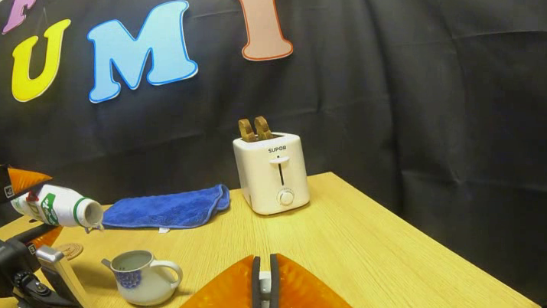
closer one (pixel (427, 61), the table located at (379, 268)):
table located at (379, 268)
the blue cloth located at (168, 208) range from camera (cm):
53
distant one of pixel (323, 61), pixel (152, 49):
pixel (323, 61)
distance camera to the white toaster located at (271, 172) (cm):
49
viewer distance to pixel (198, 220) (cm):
49
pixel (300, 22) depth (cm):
72
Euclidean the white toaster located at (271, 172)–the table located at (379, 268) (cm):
29
